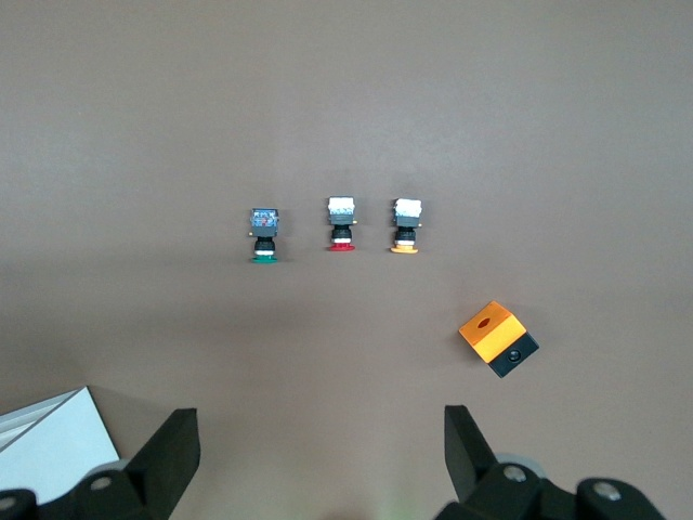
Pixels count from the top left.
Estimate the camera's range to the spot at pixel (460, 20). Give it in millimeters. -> 578 millimeters.
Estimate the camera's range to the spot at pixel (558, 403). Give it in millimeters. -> 681 millimeters.
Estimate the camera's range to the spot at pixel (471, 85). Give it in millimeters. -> 594 millimeters.
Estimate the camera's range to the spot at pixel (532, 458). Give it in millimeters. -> 697 millimeters.
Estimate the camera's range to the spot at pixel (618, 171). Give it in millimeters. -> 620 millimeters.
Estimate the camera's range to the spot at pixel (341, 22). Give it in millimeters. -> 574 millimeters.
